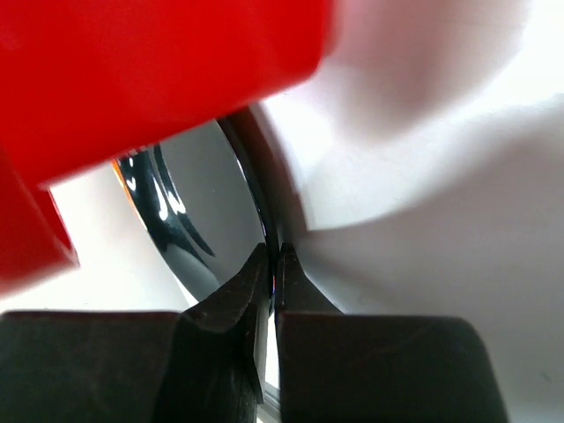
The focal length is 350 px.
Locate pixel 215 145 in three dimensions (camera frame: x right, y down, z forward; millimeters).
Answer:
(-33, -28, 155)

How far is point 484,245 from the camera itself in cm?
7.2

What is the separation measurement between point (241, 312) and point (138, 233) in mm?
510

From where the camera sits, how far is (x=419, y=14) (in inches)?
2.48

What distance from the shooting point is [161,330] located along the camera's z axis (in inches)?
1.29

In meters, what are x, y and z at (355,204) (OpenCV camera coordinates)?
(0.019, -0.001, 0.101)

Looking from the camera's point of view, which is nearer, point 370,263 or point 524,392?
point 524,392

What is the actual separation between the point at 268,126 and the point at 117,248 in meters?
0.482

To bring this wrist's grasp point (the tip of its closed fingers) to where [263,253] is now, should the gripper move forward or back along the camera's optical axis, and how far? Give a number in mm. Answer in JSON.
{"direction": "back", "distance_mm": 20}

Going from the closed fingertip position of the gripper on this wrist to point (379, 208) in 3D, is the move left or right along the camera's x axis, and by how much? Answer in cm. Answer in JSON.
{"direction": "right", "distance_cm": 3.0}

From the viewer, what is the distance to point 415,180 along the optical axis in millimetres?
80

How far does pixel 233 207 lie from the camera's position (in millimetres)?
163

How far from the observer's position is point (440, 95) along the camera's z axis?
0.066 m

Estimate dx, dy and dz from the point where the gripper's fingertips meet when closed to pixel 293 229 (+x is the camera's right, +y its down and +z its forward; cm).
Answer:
(0.7, -1.1, -1.2)

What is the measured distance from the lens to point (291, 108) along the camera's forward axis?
0.349ft

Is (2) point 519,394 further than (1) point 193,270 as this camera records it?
No

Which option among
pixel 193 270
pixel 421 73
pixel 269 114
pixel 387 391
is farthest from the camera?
pixel 193 270

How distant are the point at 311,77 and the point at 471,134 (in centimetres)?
4.1

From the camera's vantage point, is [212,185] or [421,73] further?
[212,185]

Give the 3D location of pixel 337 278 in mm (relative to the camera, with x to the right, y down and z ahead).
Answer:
(17, 25, 125)

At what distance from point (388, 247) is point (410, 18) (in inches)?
2.23

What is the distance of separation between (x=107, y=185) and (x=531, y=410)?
1.879ft

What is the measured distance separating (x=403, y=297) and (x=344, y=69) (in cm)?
6.5

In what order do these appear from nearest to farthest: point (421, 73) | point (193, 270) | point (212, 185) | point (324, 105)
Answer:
point (421, 73)
point (324, 105)
point (212, 185)
point (193, 270)

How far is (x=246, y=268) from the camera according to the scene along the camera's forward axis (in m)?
0.112

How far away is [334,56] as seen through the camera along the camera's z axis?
0.084 meters

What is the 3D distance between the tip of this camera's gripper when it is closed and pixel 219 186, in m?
0.044
